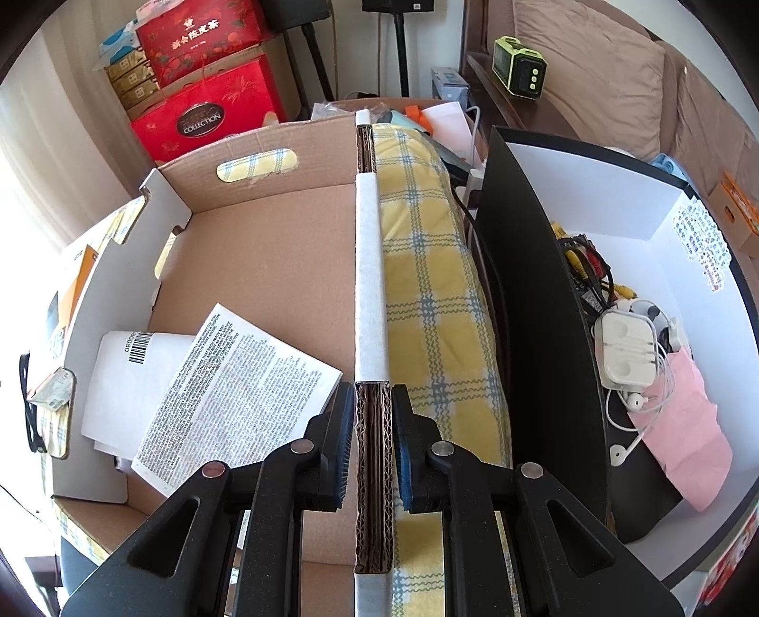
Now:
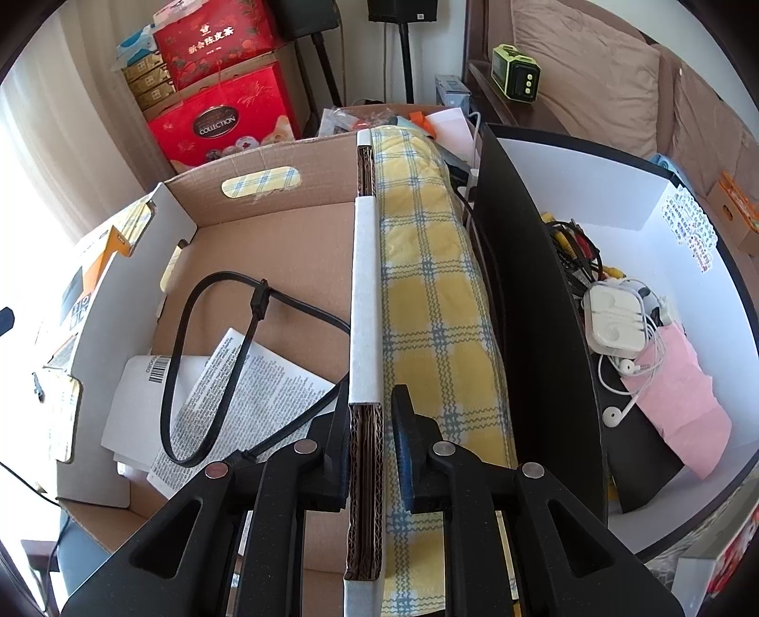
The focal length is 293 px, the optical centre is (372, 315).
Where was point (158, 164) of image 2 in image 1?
[143, 166]
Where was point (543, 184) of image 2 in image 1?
[552, 192]
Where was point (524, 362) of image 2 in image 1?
[530, 406]
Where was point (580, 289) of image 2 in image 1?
[591, 314]
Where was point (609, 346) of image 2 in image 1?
[619, 383]
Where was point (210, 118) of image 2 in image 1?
[195, 116]
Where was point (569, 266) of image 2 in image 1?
[579, 288]
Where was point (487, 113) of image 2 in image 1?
[487, 108]
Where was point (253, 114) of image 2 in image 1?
[239, 111]
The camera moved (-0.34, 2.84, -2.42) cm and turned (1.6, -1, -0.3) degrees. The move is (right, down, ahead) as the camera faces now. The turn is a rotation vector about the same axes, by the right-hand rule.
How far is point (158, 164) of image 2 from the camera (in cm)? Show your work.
Same point in image 1: (143, 166)
Lens distortion: too large to triangulate
Depth: about 54.0 cm
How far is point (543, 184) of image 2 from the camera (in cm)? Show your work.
Same point in image 1: (552, 192)
Lens distortion: too large to triangulate
Depth: about 25.1 cm
